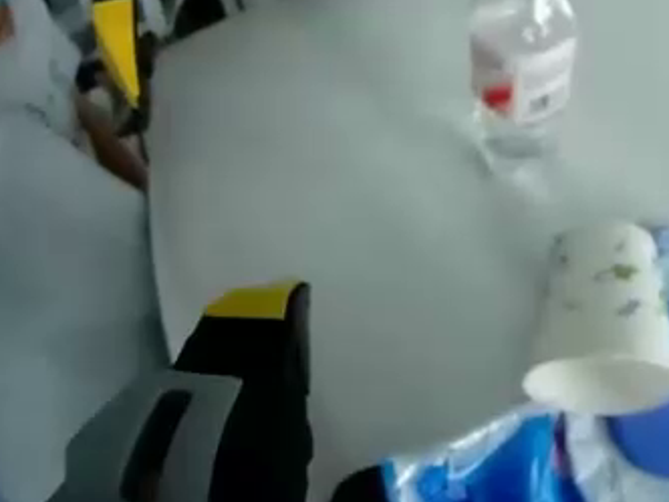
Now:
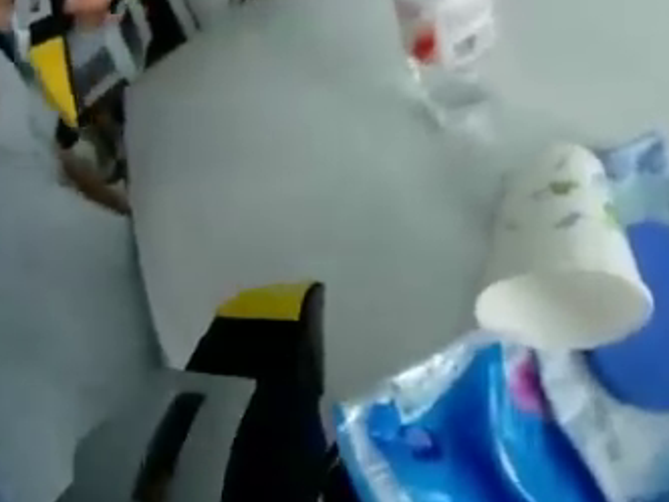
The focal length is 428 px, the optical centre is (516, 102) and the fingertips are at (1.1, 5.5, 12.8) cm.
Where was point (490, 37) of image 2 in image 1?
[564, 97]
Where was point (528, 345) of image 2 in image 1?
[561, 409]
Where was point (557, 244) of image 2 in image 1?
[616, 332]
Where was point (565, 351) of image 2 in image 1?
[590, 415]
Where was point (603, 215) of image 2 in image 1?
[657, 302]
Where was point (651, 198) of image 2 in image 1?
out of view
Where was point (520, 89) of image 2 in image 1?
[578, 147]
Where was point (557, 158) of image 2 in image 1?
[617, 238]
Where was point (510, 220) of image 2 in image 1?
[570, 299]
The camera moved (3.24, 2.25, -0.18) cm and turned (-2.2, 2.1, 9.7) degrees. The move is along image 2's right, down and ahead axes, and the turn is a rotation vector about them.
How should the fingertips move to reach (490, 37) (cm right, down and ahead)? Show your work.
Match in image 1: (564, 97)
Lens distortion: small
Without the rotation = (564, 97) rotated by (2.2, -2.1, -9.7) degrees = (545, 74)
Shift in x = 545 - 490 = 55 px
Pixels from centre = 545 - 516 = 29 px
Depth = (focal length · move right - pixels from centre · move ahead) / shift = (428 · 3.24 - 29 · (-0.18)) / 55 = (1386.72 - (-5.22)) / 55 = 1391.94 / 55 = 25.3 cm
Right of the camera = (x - centre x) · depth / focal length = (490 - 516) · 25.3 / 428 = -1.5 cm
Down from the camera = (y - centre y) · depth / focal length = (37 - 102) · 25.3 / 428 = -3.8 cm
From the fingertips = (right, down, depth) - fingertips = (-1.5, -3.8, 25.3) - (1.1, 5.5, 12.8) = (-2.6, -9.3, 12.5) cm
Between the fingers? no
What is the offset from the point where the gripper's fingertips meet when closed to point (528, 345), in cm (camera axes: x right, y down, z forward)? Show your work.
Match in image 1: (561, 409)
Lens distortion: too large to triangulate
Depth by eye ≈ 17.3 cm
Right of the camera ≈ 0.6 cm
Down from the camera ≈ 11.1 cm
From the fingertips = (right, down, depth) - fingertips = (0.6, 11.1, 17.3) - (1.1, 5.5, 12.8) = (-0.5, 5.6, 4.5) cm
Between the fingers? no
